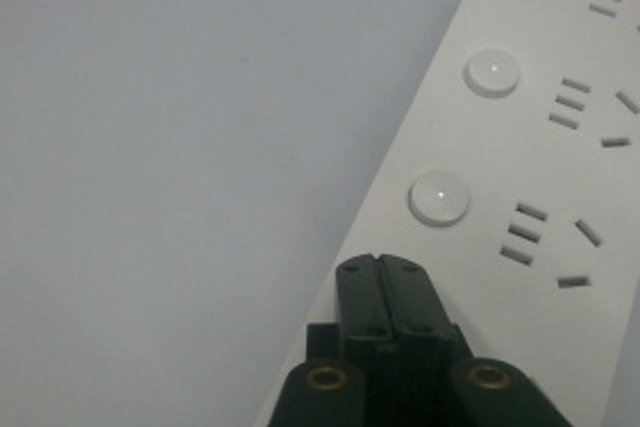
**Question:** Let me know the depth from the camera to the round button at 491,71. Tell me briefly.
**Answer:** 5.1 inches, roughly.

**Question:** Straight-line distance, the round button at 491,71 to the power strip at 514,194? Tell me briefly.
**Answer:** Around 1.4 inches, point to point.

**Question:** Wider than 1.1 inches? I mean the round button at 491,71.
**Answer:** No

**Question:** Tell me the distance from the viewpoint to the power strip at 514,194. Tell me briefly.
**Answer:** Depth: 4.7 inches.

